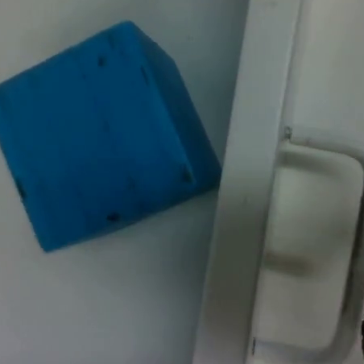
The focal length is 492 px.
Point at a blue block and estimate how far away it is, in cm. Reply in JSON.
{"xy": [97, 171], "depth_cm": 14.5}
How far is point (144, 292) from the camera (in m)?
0.192
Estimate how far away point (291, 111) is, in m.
0.176
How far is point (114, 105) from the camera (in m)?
0.144
